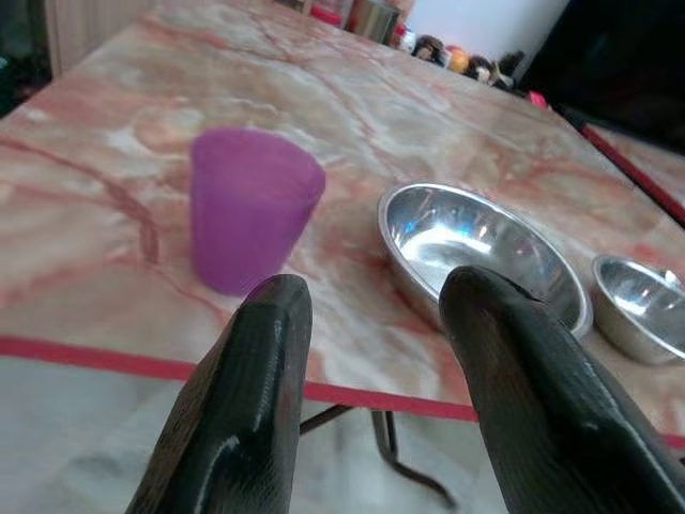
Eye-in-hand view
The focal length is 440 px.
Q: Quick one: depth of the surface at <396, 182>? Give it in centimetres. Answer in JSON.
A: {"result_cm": 45}
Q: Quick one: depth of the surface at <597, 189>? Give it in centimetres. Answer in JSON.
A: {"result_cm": 70}
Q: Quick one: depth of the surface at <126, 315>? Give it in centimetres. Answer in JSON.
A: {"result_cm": 23}
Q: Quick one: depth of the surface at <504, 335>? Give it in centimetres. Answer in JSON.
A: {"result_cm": 7}
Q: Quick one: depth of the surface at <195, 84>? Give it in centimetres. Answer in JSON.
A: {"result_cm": 47}
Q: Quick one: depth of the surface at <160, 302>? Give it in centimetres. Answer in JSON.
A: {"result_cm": 25}
